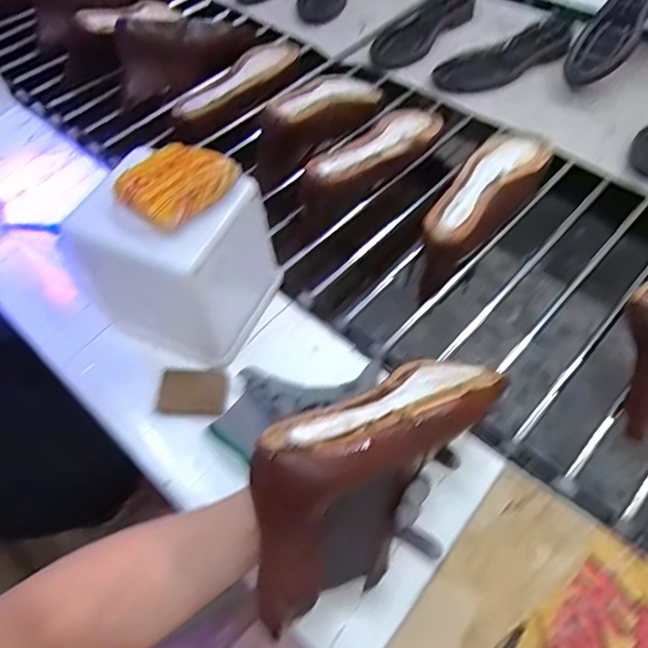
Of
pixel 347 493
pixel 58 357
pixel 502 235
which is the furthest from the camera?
pixel 502 235

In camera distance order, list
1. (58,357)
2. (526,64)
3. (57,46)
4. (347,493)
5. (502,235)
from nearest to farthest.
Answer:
(347,493) < (58,357) < (502,235) < (526,64) < (57,46)

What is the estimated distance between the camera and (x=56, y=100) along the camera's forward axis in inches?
38.90

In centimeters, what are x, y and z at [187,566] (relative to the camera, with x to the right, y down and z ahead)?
(-9.9, 17.5, 40.0)

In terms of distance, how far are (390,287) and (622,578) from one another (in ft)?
1.265

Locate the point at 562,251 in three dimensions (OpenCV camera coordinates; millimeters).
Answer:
(396, -121, 893)

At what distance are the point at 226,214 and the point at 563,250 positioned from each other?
0.626m

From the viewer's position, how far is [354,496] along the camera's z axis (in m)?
0.376

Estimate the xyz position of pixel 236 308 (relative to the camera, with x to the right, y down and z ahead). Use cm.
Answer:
(-9.8, -1.7, 60.6)

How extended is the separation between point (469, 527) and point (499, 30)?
94.0 centimetres

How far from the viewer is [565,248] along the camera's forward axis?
89.2cm

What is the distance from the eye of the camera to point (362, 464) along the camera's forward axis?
1.199 feet

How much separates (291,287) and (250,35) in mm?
675

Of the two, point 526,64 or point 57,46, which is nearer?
point 526,64

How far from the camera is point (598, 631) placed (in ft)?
1.449

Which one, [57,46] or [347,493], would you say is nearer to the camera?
[347,493]

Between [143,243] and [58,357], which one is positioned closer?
[143,243]

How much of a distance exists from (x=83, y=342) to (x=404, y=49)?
30.40 inches

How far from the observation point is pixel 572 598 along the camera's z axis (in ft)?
1.491

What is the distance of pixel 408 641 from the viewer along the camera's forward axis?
1.461ft

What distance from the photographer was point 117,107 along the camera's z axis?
3.097 ft

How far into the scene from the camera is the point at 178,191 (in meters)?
0.485

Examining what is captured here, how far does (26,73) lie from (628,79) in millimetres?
1107
